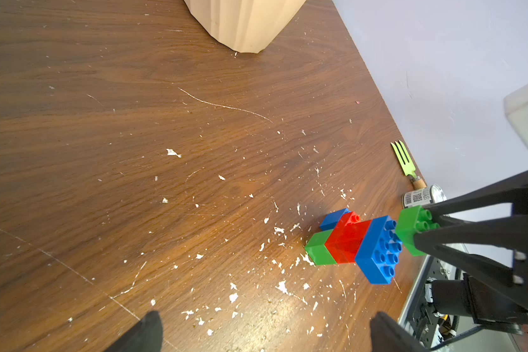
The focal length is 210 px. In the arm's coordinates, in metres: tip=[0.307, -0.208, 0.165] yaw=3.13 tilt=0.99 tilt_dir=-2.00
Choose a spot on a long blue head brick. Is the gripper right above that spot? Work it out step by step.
Long blue head brick: at (379, 249)
Going straight down, the gripper lands at: (186, 298)
Gap right in the image ≈ 0.152 m
Gap up in the image ≈ 0.043 m
Image right, in the arm's axes = (cos(yaw), sin(yaw)) = (cos(3.13), sin(3.13)) = (-1.000, 0.012)
Image up, in the arm's axes = (-sin(yaw), cos(yaw)) = (-0.012, -1.000)
Move = gap right · image right + gap up · image up = 0.152 · (-1.000, 0.012) + 0.043 · (-0.012, -1.000) = (-0.153, -0.041) m
Goal = tip + move = (0.307, -0.208) + (-0.153, -0.041) = (0.154, -0.249) m
Length of the move = √((-0.153)² + (-0.041)²) = 0.158 m
Lined up (within 0.02 m)? 0.158 ≥ 0.02, so no
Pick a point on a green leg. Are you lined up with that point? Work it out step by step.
Green leg: at (319, 249)
Going straight down, the gripper lands at: (186, 298)
Gap right in the image ≈ 0.161 m
Gap up in the image ≈ 0.054 m
Image right, in the arm's axes = (cos(yaw), sin(yaw)) = (cos(3.13), sin(3.13)) = (-1.000, 0.012)
Image up, in the arm's axes = (-sin(yaw), cos(yaw)) = (-0.012, -1.000)
Move = gap right · image right + gap up · image up = 0.161 · (-1.000, 0.012) + 0.054 · (-0.012, -1.000) = (-0.162, -0.052) m
Goal = tip + move = (0.307, -0.208) + (-0.162, -0.052) = (0.145, -0.260) m
Length of the move = √((-0.162)² + (-0.052)²) = 0.170 m
Lined up (within 0.02 m)? 0.170 ≥ 0.02, so no
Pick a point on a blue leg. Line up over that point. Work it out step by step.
Blue leg: at (334, 218)
Going straight down, the gripper lands at: (186, 298)
Gap right in the image ≈ 0.199 m
Gap up in the image ≈ 0.100 m
Image right, in the arm's axes = (cos(yaw), sin(yaw)) = (cos(3.13), sin(3.13)) = (-1.000, 0.012)
Image up, in the arm's axes = (-sin(yaw), cos(yaw)) = (-0.012, -1.000)
Move = gap right · image right + gap up · image up = 0.199 · (-1.000, 0.012) + 0.100 · (-0.012, -1.000) = (-0.200, -0.098) m
Goal = tip + move = (0.307, -0.208) + (-0.200, -0.098) = (0.107, -0.306) m
Length of the move = √((-0.200)² + (-0.098)²) = 0.223 m
Lined up before moving (within 0.02 m)? 0.223 ≥ 0.02, so no
